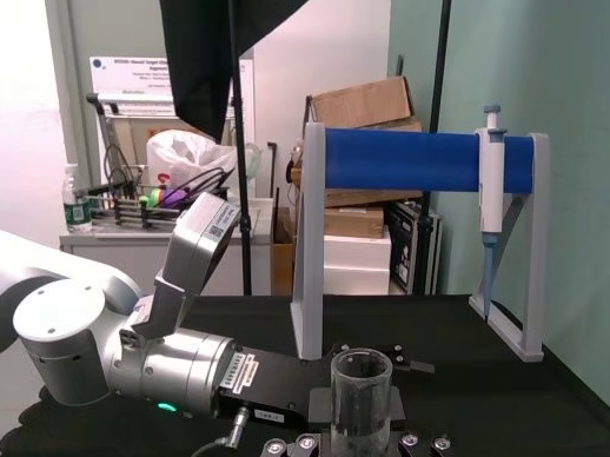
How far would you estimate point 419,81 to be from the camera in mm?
2029

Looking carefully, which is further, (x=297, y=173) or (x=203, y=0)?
(x=297, y=173)

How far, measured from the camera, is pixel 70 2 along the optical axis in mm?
2510

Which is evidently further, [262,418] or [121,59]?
[121,59]

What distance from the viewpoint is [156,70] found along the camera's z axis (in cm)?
267.5

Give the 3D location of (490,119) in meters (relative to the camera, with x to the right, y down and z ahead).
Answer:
(0.214, -0.126, 0.526)

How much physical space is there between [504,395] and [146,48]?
2656 mm

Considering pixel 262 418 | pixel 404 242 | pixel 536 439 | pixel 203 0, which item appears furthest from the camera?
pixel 404 242

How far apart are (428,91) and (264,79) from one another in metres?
1.031

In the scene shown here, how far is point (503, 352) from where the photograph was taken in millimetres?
584

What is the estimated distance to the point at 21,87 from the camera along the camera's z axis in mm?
2573

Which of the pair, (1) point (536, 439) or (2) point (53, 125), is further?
(2) point (53, 125)

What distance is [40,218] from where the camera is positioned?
277.3cm

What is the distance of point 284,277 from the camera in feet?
7.392

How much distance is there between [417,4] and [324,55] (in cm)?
65.2

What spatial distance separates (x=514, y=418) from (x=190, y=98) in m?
0.936

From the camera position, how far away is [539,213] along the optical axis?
0.551m

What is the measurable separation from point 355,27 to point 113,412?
2482mm

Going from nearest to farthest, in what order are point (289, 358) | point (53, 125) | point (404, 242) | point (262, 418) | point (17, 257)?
point (262, 418) < point (289, 358) < point (17, 257) < point (404, 242) < point (53, 125)

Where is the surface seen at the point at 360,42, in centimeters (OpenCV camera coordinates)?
(31.0, -102.3, 256.0)

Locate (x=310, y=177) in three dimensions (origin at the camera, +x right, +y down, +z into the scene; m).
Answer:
(0.006, -0.057, 0.516)

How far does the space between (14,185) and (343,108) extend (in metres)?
2.054

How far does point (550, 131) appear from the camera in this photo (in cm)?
104.5
